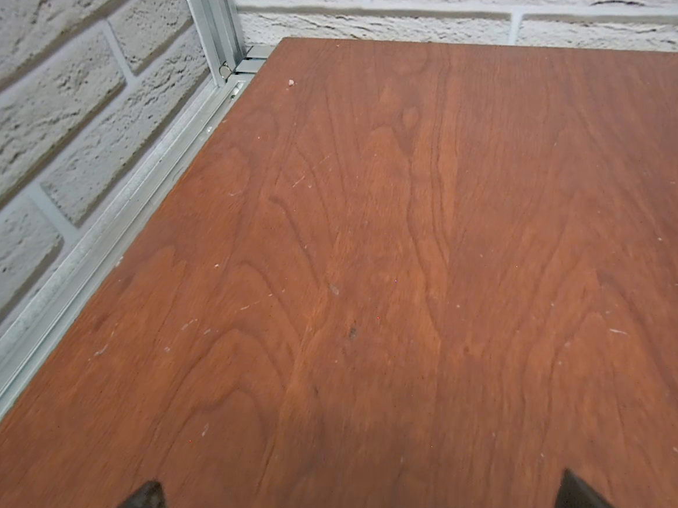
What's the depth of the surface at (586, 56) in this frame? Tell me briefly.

It's roughly 33.4 cm from the lens.

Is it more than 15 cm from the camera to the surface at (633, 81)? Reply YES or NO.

YES.

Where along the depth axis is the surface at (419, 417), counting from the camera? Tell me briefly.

I'd estimate 16.1 cm.

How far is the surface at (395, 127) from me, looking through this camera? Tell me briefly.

I'd say 29.8 cm.

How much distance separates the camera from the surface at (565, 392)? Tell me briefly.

Its depth is about 16.0 cm.

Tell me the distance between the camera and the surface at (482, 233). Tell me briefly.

The depth is 22.2 cm.

